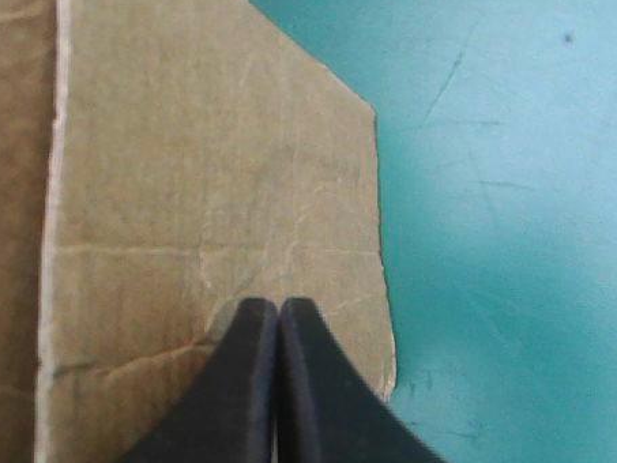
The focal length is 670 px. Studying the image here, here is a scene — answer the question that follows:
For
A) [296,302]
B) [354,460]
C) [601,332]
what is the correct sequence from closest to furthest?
[354,460], [296,302], [601,332]

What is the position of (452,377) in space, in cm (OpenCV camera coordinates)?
(5.0, 5.0, 24.4)

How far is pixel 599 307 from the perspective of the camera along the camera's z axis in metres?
0.23

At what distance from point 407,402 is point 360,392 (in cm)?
16.4

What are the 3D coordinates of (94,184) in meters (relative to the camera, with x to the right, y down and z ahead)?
(-0.030, -0.007, 0.093)

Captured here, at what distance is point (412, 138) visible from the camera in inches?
9.79

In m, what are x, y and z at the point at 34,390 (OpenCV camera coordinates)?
(-0.035, 0.020, 0.088)

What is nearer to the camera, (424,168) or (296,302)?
(296,302)

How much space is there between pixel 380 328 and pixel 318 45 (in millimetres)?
110

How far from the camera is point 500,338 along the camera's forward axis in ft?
0.79

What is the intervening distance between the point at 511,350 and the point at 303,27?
0.14 metres

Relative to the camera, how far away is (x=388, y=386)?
243mm

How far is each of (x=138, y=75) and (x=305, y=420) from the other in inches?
2.22

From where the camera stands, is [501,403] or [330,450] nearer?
[330,450]

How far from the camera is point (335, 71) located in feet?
0.84

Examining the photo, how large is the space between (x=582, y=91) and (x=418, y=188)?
0.208ft

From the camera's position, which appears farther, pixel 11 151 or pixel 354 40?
pixel 354 40

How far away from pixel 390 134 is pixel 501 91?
0.04 m

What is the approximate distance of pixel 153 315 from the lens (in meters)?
0.11

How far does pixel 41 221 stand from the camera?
0.09m

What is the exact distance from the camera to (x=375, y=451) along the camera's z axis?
3.01 inches

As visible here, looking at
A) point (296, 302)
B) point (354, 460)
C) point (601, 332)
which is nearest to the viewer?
point (354, 460)

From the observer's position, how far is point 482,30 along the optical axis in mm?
241
